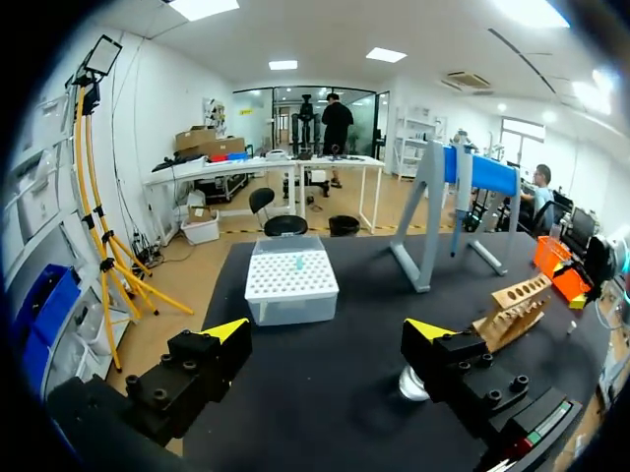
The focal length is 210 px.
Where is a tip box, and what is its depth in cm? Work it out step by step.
Pixel: (290, 285)
Edges: (245, 284), (333, 276)
Apparent span = √((333 - 245)² + (284 - 276)²) = 88 px
Real span ≈ 13.0 cm
Distance from the camera = focal length · real span / apparent span = 210 · 13.0 / 88 = 31.0 cm
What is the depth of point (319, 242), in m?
0.412
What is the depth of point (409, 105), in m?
3.667
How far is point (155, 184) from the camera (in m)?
1.446
